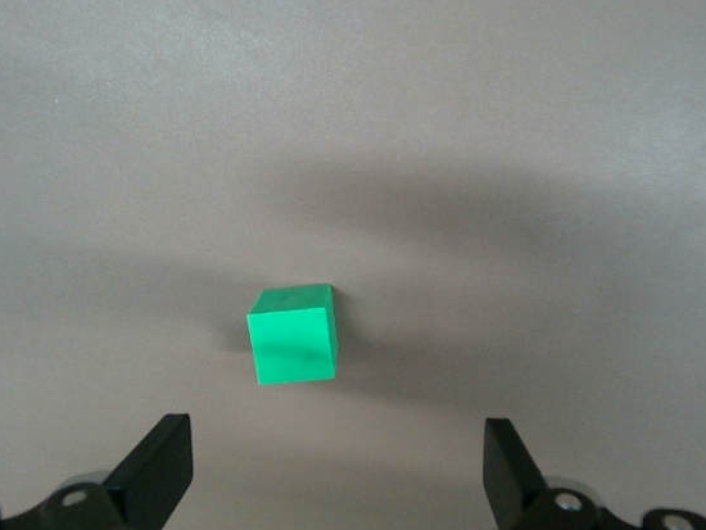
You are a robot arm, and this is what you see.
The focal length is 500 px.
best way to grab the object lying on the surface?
Line the fingers up with two opposite flat sides and close gently so it doesn't twist.
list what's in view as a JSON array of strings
["green cube", "two black gripper fingers", "plain grey surface"]
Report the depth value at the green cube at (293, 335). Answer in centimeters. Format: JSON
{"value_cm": 20.7}
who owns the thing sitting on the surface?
Can't tell from a photo.
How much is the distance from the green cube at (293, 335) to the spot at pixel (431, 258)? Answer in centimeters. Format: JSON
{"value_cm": 7.7}
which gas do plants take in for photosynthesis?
Carbon dioxide
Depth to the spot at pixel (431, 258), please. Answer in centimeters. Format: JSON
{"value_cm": 23.9}
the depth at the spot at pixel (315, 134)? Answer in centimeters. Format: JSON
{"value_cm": 22.7}
